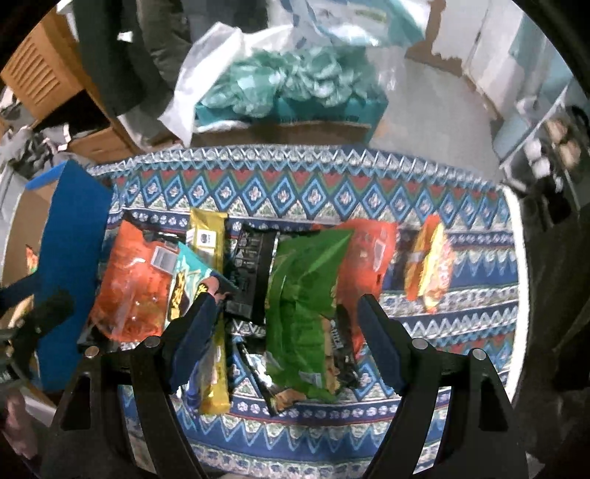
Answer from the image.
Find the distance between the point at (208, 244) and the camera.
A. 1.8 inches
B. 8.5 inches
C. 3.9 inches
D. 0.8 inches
B
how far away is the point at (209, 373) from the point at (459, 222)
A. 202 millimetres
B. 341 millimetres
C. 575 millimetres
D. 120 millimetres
B
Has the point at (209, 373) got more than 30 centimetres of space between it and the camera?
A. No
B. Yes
A
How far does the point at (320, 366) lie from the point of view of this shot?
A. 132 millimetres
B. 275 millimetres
A
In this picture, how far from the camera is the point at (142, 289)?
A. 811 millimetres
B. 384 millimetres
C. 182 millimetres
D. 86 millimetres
C
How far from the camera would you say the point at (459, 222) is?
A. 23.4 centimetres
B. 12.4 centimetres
A
